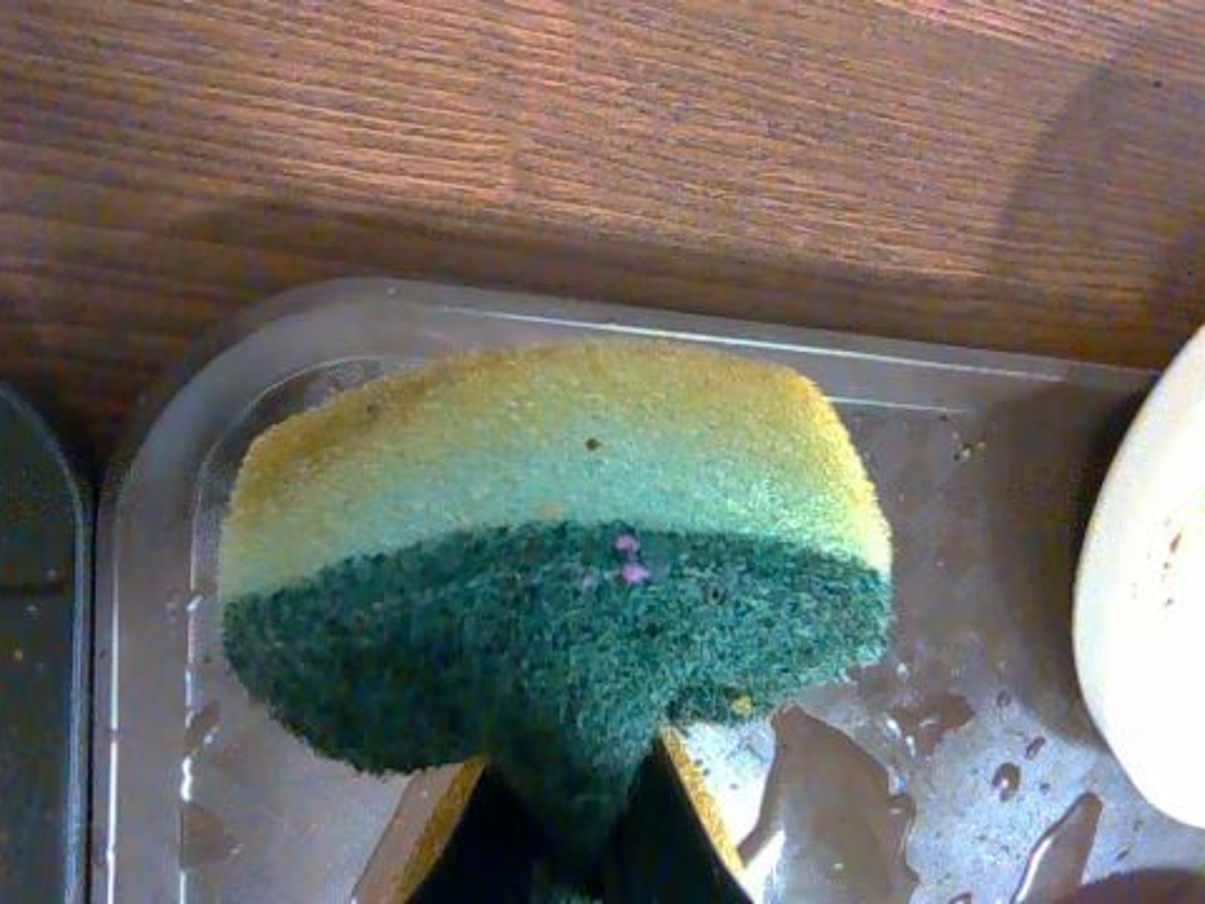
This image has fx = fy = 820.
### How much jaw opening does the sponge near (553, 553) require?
5.6 centimetres

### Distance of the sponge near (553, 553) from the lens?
6.4 centimetres

